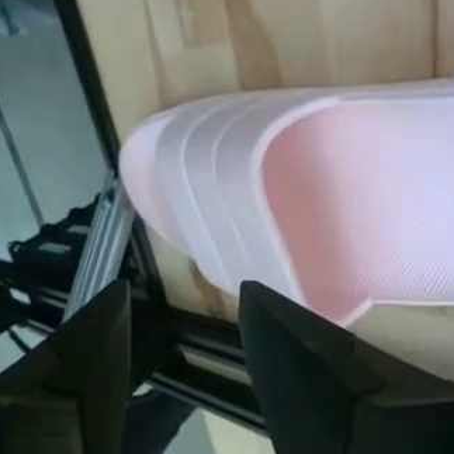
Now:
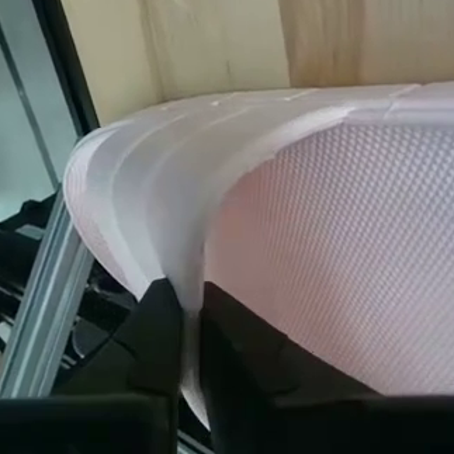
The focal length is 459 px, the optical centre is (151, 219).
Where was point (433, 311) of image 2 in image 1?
[336, 265]
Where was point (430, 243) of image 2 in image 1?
[329, 225]
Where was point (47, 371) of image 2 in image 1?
hidden
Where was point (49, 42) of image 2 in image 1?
[91, 109]
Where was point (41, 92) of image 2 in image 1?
[23, 128]
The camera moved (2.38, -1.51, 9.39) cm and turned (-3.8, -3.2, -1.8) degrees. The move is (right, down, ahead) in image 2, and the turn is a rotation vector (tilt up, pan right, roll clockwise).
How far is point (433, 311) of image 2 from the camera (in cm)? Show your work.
Same point in image 1: (336, 265)
Lens distortion: small
Corrected for the turn = (336, 265) rotated by (3.8, 3.2, 1.8) degrees = (364, 241)
Parallax in y = 241 - 311 = -70 px
Pixels from centre = 241 - 219 = 22 px
Depth = (focal length × move down - pixels from centre × move ahead) / parallax = (459 × (-1.51) - 22 × 9.39) / (-70) = (-693.09 - 206.58) / (-70) = -899.67 / (-70) = 12.9 cm
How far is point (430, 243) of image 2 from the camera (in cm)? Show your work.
Same point in image 1: (329, 225)
Lens distortion: small
Corrected for the turn = (329, 225) rotated by (3.8, 3.2, 1.8) degrees = (360, 200)
Parallax in x = 360 - 430 = -70 px
Pixels from centre = 360 - 151 = 209 px
Depth = (focal length × move right - pixels from centre × move ahead) / parallax = (459 × 2.38 - 209 × 9.39) / (-70) = (1092.42 - 1962.51) / (-70) = -870.09 / (-70) = 12.4 cm
